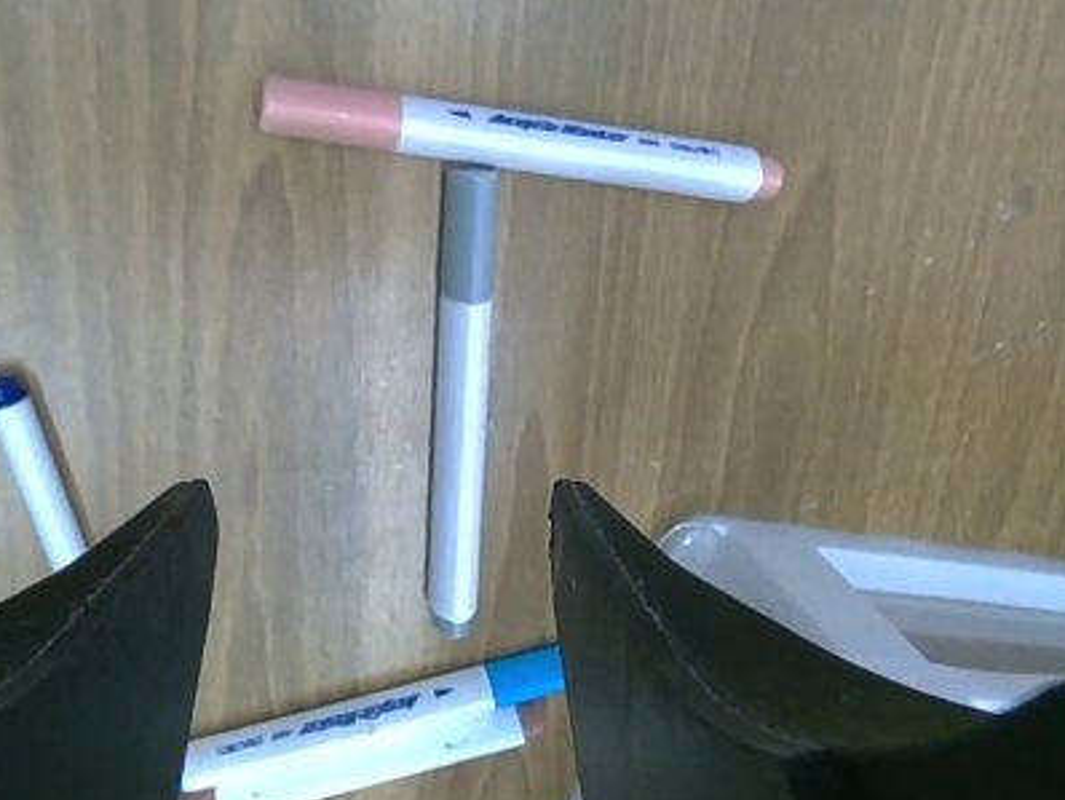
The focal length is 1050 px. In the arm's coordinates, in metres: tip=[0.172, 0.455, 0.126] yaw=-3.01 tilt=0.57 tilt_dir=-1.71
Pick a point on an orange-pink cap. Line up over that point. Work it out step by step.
Orange-pink cap: pixel (298, 108)
Going straight down, the gripper lands at: (320, 306)
Gap right in the picture ≈ -0.004 m
Gap up in the picture ≈ 0.047 m
Picture right, in the arm's axes = (cos(yaw), sin(yaw)) = (cos(-3.01), sin(-3.01)) = (-0.991, -0.131)
Picture up, in the arm's axes = (-sin(yaw), cos(yaw)) = (0.131, -0.991)
Move = gap right · picture right + gap up · picture up = -0.004 · (-0.991, -0.131) + 0.047 · (0.131, -0.991) = (0.010, -0.046) m
Goal = tip + move = (0.172, 0.455) + (0.010, -0.046) = (0.182, 0.409) m
Distance to move = √(0.010² + (-0.046)²) = 0.047 m
Lined up before moving (within 0.02 m)? 0.047 ≥ 0.02, so no
